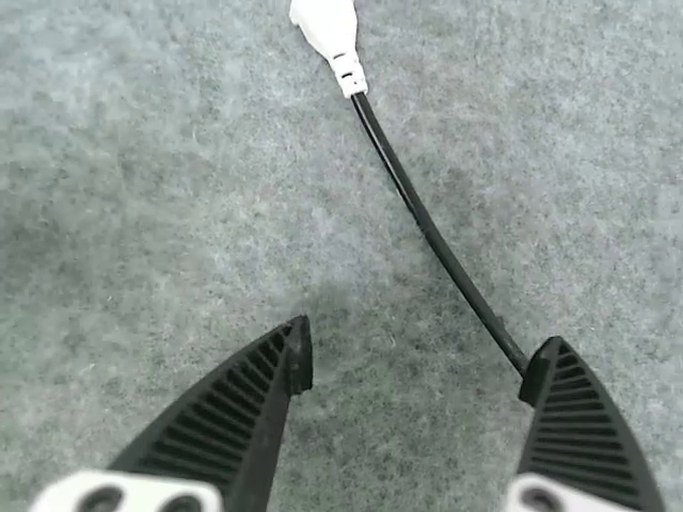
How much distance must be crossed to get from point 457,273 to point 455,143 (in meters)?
0.051

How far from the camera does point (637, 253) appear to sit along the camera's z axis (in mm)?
196

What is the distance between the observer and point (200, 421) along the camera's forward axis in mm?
87

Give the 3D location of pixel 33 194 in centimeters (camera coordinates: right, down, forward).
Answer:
(-9.0, -1.7, 14.5)

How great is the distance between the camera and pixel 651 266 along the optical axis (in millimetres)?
197

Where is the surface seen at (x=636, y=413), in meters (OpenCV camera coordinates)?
(0.112, 0.061, 0.182)

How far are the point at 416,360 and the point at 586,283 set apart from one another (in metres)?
0.077

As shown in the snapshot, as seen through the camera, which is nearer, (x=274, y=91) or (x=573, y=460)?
(x=573, y=460)

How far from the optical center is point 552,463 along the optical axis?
0.089 meters

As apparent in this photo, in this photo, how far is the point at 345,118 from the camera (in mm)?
174

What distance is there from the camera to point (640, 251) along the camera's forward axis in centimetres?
19.7

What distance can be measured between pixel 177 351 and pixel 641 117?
21.1 cm

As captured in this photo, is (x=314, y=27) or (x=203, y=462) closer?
(x=203, y=462)

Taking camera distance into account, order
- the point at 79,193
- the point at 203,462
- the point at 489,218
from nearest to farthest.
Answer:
the point at 203,462
the point at 79,193
the point at 489,218

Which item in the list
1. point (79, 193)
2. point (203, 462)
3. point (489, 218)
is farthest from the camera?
point (489, 218)

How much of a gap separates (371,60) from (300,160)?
4.9 cm

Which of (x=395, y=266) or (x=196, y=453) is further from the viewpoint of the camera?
(x=395, y=266)

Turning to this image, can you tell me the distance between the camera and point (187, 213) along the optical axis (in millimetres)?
154

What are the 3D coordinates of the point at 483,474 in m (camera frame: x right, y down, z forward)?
(0.049, 0.074, 0.162)

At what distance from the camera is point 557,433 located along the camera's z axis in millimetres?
96

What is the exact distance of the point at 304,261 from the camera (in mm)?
161

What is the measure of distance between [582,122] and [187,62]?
0.157 meters

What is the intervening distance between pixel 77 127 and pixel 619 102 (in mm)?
212
